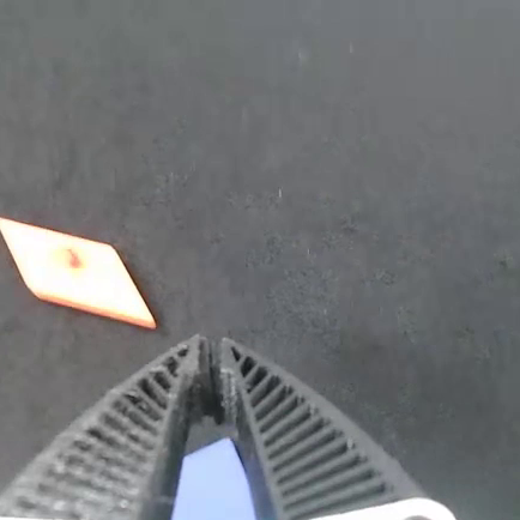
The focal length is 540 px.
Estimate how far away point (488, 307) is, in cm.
22.0
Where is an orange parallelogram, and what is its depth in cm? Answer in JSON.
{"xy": [72, 273], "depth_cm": 21.0}
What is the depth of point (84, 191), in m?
0.24
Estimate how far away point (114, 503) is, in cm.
8.2
